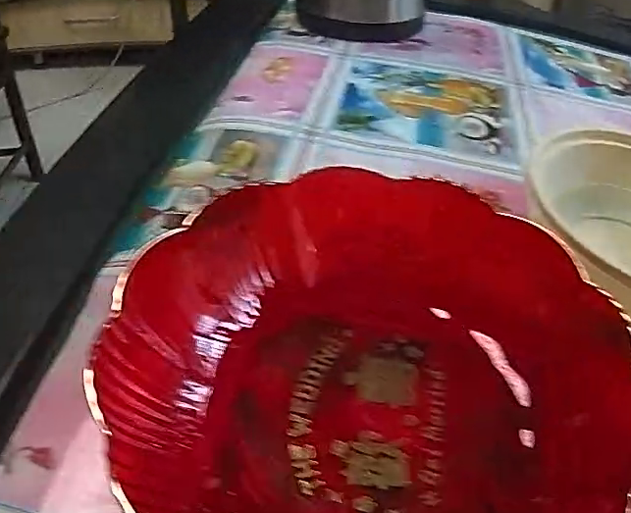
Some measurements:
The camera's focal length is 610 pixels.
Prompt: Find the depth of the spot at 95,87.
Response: 203.1 cm, roughly.

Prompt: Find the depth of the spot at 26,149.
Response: 154.6 cm, roughly.

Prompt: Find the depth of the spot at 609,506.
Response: 16.7 cm, roughly.

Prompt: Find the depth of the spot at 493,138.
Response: 40.2 cm, roughly.

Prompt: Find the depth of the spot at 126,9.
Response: 201.4 cm, roughly.

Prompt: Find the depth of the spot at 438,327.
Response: 26.5 cm, roughly.

